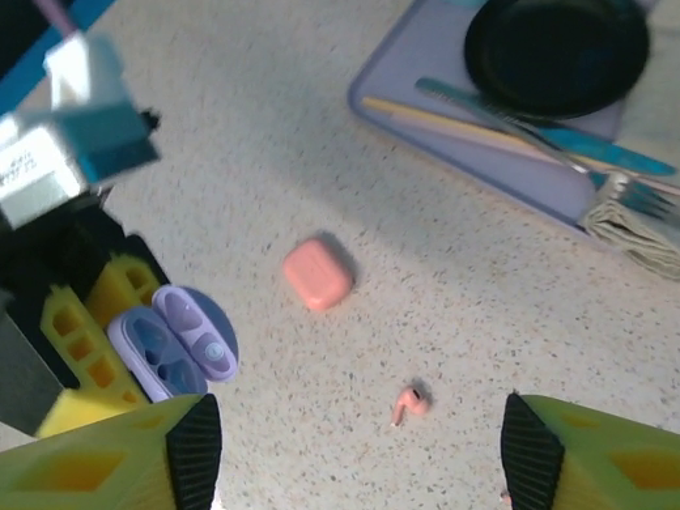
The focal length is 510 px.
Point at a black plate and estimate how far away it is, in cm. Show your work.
Location: (557, 42)
Endpoints: (464, 46), (647, 46)
Span in pixels = 647 - 464 = 183 px
True span ~ 14.7 cm
Depth = focal length * true span / span in pixels = 510 * 14.7 / 183 = 41.0 cm
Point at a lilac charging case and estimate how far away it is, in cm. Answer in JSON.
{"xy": [170, 340], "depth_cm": 20.5}
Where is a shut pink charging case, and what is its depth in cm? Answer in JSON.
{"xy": [318, 273], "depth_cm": 41.4}
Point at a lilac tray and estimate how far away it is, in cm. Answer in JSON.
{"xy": [442, 107], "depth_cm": 45.7}
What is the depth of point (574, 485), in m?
0.06
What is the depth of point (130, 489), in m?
0.06
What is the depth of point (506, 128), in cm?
42.3
